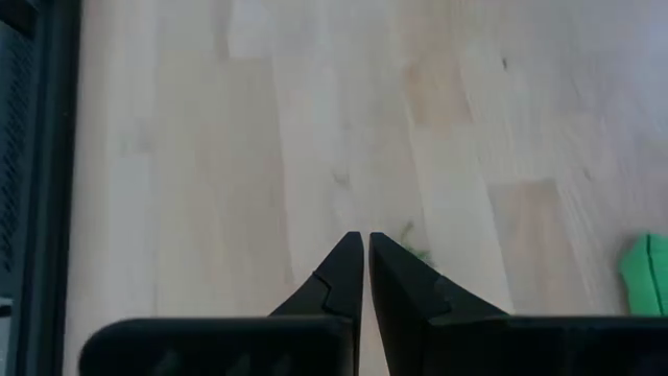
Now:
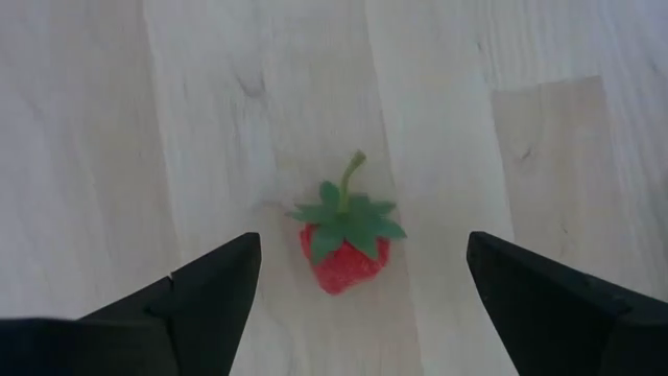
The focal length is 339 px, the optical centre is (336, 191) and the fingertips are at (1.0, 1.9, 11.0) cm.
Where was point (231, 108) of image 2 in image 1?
[328, 190]
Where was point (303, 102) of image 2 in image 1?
[373, 189]
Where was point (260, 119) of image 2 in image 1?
[346, 198]
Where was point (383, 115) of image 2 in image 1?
[422, 199]
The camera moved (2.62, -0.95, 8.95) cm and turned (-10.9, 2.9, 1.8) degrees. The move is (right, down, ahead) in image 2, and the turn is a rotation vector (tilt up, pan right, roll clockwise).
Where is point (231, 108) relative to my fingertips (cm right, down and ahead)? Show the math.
Same point in image 1: (328, 190)
Lens distortion: small
With the camera's turn undone = (328, 190) rotated by (10.9, -2.9, -1.8) degrees = (309, 125)
Parallax in x = 309 - 231 = 78 px
Pixels from centre = 309 - 336 = -27 px
Depth = (focal length * move right - pixels from centre * move ahead) / parallax = (339 * 2.62 - (-27) * 8.95) / 78 = (888.18 - (-241.65)) / 78 = 1129.83 / 78 = 14.5 cm
Right of the camera = (x - centre x) * depth / focal length = (231 - 336) * 14.5 / 339 = -4.5 cm
Down from the camera = (y - centre y) * depth / focal length = (108 - 191) * 14.5 / 339 = -3.6 cm
Offset = (right, down, depth) - fingertips = (-4.5, -3.6, 14.5) - (1.0, 1.9, 11.0) = (-5.5, -5.5, 3.5) cm
Between the fingers? no
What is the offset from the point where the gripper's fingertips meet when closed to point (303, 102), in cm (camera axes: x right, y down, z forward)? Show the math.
Same point in image 1: (373, 189)
Lens distortion: small
With the camera's turn undone = (373, 189) rotated by (10.9, -2.9, -1.8) degrees = (355, 123)
Parallax in x = 355 - 303 = 52 px
Pixels from centre = 355 - 336 = 19 px
Depth = (focal length * move right - pixels from centre * move ahead) / parallax = (339 * 2.62 - 19 * 8.95) / 52 = (888.18 - 170.05) / 52 = 718.13 / 52 = 13.8 cm
Right of the camera = (x - centre x) * depth / focal length = (303 - 336) * 13.8 / 339 = -1.3 cm
Down from the camera = (y - centre y) * depth / focal length = (102 - 191) * 13.8 / 339 = -3.6 cm
Offset = (right, down, depth) - fingertips = (-1.3, -3.6, 13.8) - (1.0, 1.9, 11.0) = (-2.3, -5.5, 2.8) cm
Between the fingers? no
